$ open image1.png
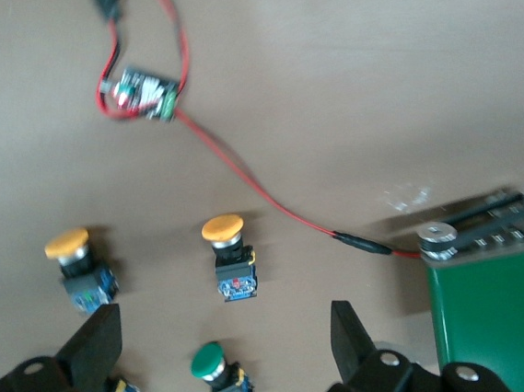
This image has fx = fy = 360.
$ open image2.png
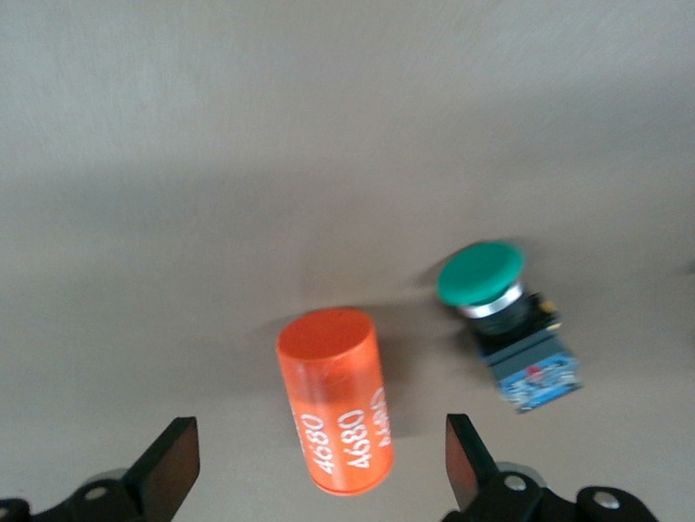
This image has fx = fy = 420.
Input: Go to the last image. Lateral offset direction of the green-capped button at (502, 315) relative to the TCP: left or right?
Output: Right.
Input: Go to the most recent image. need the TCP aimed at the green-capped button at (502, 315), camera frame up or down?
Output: Up.
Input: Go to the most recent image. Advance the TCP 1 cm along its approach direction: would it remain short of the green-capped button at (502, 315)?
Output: Yep.
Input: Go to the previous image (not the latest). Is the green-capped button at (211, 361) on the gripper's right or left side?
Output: Left.
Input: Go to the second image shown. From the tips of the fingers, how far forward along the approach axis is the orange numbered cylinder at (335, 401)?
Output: Around 2.3 cm.
